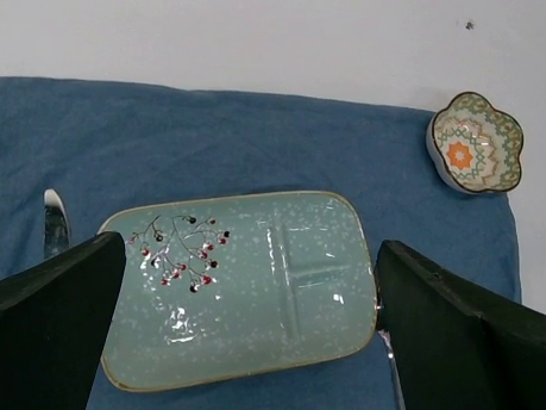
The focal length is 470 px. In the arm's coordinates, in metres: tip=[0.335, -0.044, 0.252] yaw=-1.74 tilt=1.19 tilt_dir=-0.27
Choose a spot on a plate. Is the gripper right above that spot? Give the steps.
Plate: pixel (242, 285)
Spot straight below the gripper: (187, 298)
Error right in the picture ~ 0.043 m
Error up in the picture ~ 0.012 m
Picture right, in the arm's axes = (cos(yaw), sin(yaw)) = (cos(-1.74), sin(-1.74)) = (-0.168, -0.986)
Picture up, in the arm's axes = (-sin(yaw), cos(yaw)) = (0.986, -0.168)
Move = error right * picture right + error up * picture up = 0.043 * (-0.168, -0.986) + 0.012 * (0.986, -0.168) = (0.005, -0.044) m
Goal = tip + move = (0.335, -0.044) + (0.005, -0.044) = (0.340, -0.088) m
Length of the move = sqrt(0.005**2 + (-0.044)**2) = 0.044 m
Lined up (within 0.02 m)? 0.044 >= 0.02, so no
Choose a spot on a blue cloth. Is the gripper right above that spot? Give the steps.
Blue cloth: pixel (118, 147)
Spot straight below the gripper: (187, 298)
Error right in the picture ~ -0.063 m
Error up in the picture ~ 0.119 m
Picture right, in the arm's axes = (cos(yaw), sin(yaw)) = (cos(-1.74), sin(-1.74)) = (-0.168, -0.986)
Picture up, in the arm's axes = (-sin(yaw), cos(yaw)) = (0.986, -0.168)
Move = error right * picture right + error up * picture up = -0.063 * (-0.168, -0.986) + 0.119 * (0.986, -0.168) = (0.128, 0.042) m
Goal = tip + move = (0.335, -0.044) + (0.128, 0.042) = (0.463, -0.002) m
Length of the move = sqrt(0.128**2 + 0.042**2) = 0.135 m
Lined up (within 0.02 m)? 0.135 >= 0.02, so no
